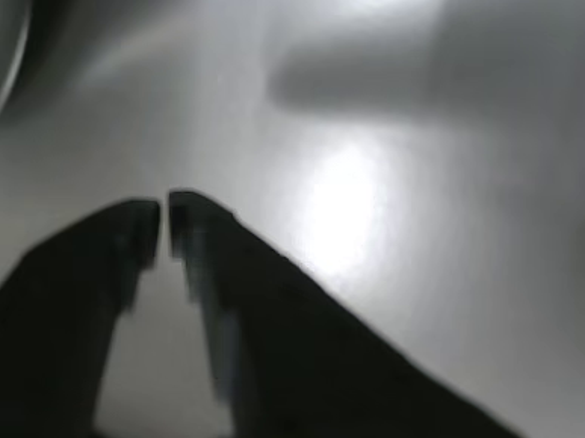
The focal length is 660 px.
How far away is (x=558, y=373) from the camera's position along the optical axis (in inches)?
5.58

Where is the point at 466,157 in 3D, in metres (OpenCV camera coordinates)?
(0.036, -0.013, 0.128)

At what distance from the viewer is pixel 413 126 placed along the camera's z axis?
0.130 meters

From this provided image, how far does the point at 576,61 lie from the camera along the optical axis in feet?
0.350

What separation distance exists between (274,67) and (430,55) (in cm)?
3.5

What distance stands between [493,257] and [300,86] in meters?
0.055

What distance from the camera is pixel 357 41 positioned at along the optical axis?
0.125 meters

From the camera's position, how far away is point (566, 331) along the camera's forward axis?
136mm

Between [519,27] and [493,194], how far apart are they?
36 millimetres

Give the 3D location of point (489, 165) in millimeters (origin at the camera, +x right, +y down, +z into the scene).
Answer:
(40, -11, 126)

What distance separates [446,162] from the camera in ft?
0.428

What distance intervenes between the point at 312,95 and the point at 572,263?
66 millimetres

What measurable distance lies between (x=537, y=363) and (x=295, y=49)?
91mm

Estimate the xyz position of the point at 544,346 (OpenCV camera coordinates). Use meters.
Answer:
(0.060, 0.028, 0.140)

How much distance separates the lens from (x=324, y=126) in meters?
0.139

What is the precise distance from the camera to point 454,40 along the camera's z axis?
0.116m

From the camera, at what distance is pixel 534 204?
0.412 feet
